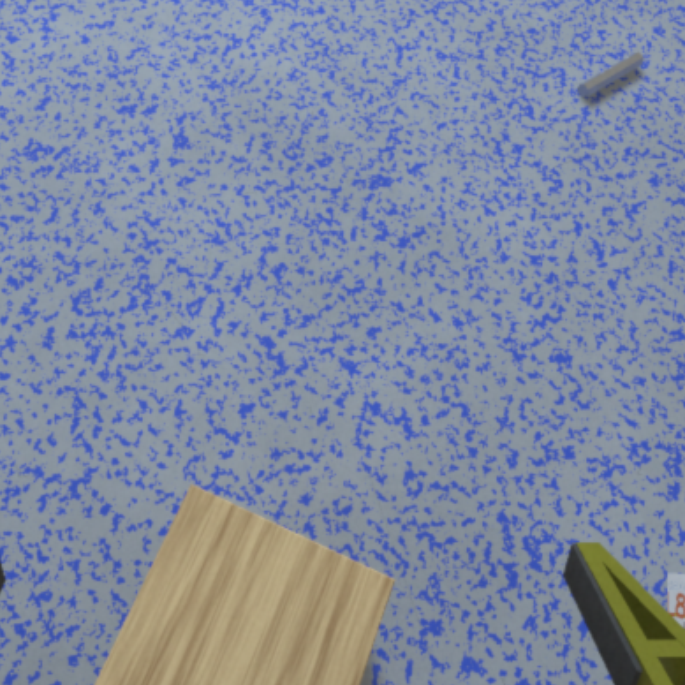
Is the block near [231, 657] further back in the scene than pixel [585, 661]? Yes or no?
No
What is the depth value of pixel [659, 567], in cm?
About 26.2 cm
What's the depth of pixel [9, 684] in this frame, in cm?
About 21.6 cm
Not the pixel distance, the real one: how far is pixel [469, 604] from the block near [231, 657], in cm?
About 11.8 cm
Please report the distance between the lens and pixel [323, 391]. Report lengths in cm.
About 26.2 cm
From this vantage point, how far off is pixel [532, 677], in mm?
About 243 mm
